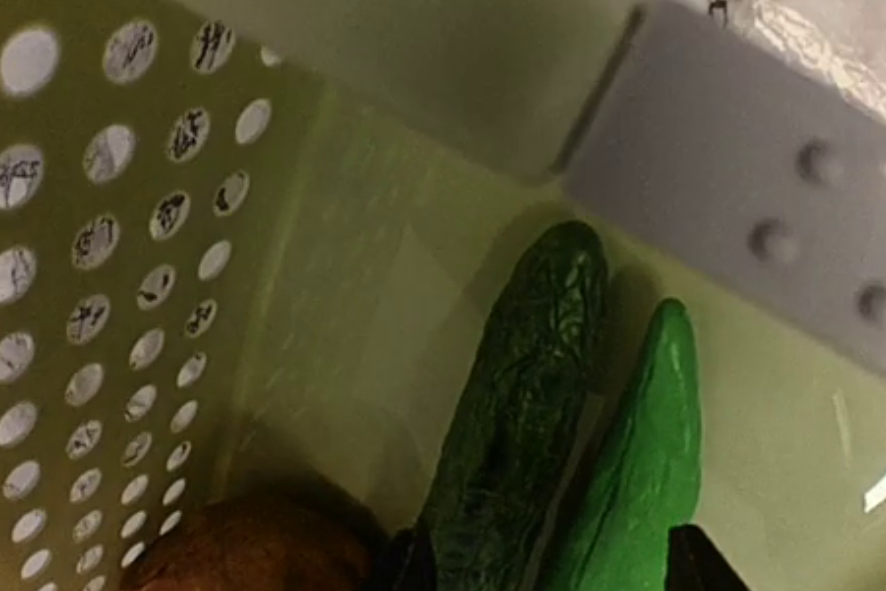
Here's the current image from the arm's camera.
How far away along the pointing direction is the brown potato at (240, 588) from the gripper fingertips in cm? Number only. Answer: 1.1
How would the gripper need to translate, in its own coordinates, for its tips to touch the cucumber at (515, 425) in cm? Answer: 0.6 left / 0.9 up / 2.2 forward
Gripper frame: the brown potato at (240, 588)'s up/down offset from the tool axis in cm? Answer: 3.6 down
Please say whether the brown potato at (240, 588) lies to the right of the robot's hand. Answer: No
